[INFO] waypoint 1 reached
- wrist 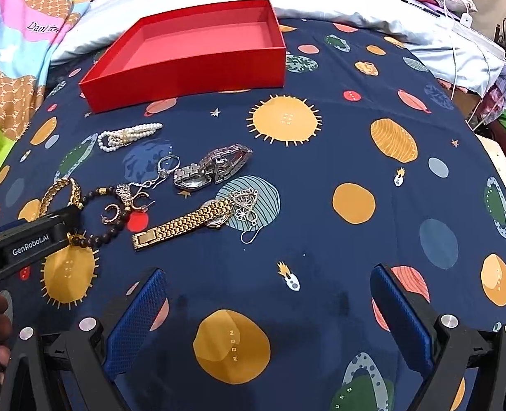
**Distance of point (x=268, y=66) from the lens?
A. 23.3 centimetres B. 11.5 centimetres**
A

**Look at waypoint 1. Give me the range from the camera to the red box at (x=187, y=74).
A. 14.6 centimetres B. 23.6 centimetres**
B

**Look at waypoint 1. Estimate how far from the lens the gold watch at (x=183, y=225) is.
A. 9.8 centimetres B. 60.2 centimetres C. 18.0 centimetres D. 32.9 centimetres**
C

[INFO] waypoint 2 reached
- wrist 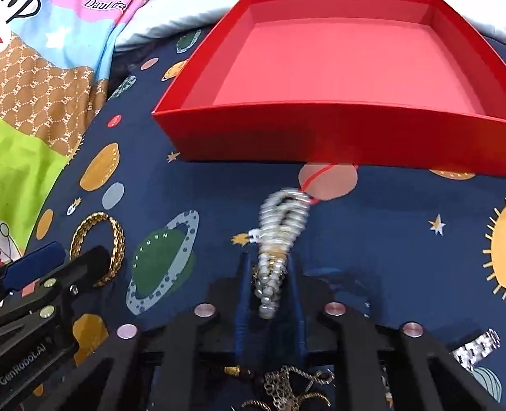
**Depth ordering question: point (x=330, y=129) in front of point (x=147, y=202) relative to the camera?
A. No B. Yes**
B

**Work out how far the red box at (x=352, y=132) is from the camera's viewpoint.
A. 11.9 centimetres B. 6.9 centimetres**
A

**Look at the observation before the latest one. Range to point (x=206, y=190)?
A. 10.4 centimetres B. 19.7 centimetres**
B

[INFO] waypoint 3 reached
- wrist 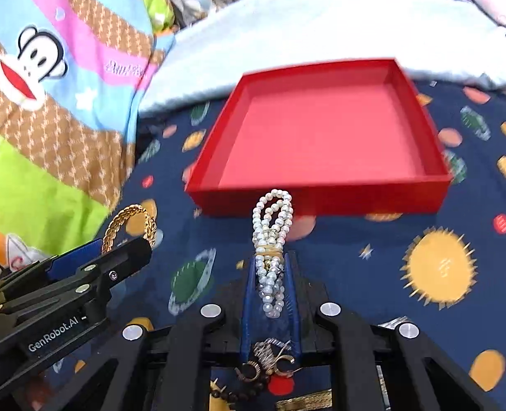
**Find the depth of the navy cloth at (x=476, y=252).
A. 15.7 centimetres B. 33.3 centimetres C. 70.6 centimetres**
A

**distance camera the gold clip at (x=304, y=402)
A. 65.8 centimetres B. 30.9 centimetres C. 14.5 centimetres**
C

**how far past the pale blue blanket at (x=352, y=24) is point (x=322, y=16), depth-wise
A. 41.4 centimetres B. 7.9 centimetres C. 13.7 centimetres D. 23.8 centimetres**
B

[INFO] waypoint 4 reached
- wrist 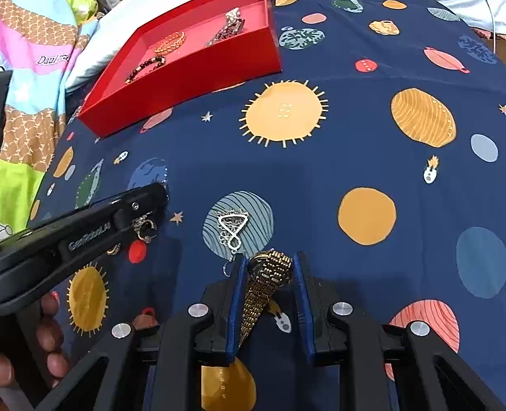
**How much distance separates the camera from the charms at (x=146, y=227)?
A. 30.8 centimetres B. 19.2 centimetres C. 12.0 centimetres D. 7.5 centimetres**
B

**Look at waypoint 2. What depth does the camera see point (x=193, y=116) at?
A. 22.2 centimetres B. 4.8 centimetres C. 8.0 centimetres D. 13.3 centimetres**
D

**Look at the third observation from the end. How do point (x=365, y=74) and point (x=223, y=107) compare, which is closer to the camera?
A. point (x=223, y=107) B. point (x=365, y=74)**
A

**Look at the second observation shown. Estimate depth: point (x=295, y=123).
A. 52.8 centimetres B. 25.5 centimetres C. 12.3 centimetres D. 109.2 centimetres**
C

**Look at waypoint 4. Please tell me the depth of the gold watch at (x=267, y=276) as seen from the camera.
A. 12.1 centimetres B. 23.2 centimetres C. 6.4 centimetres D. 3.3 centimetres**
A

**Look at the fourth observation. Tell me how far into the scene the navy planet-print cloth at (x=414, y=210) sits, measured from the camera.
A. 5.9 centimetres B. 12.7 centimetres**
B

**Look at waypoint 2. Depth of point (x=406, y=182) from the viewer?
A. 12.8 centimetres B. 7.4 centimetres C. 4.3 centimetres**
A

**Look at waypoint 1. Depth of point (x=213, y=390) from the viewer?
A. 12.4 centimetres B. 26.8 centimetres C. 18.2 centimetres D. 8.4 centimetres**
A

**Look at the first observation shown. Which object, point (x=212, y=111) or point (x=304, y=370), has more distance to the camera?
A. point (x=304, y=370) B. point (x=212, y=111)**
B

